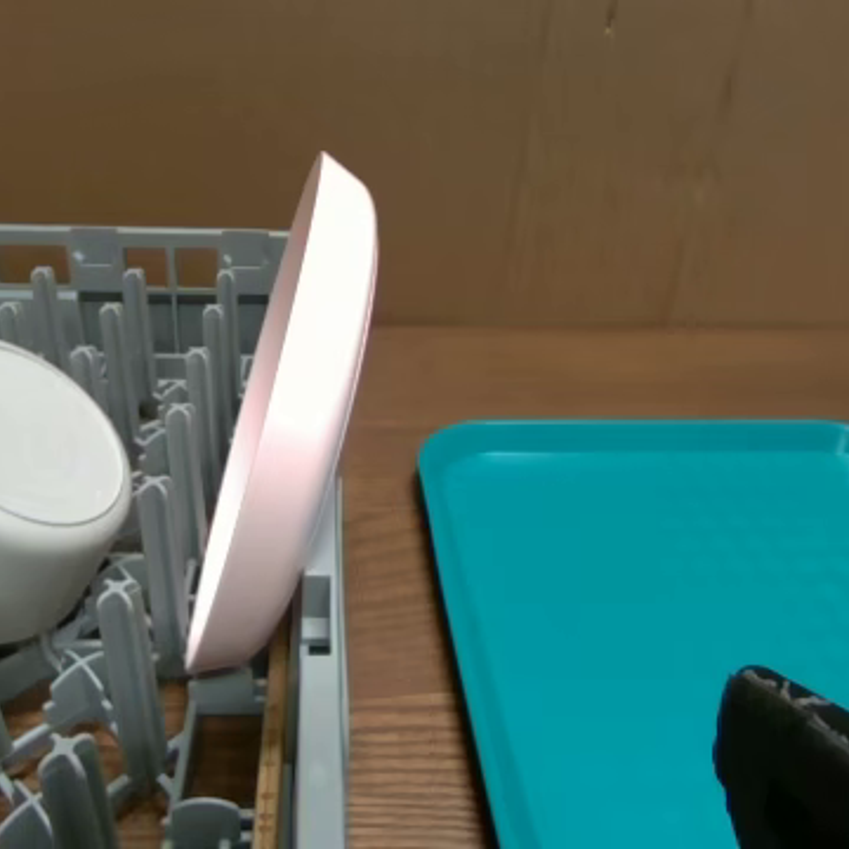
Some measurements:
side offset from the jaws to the tray near (670, 553) - 157 millimeters right
approach-axis distance from fingertips to the tray near (670, 553) - 245 millimeters
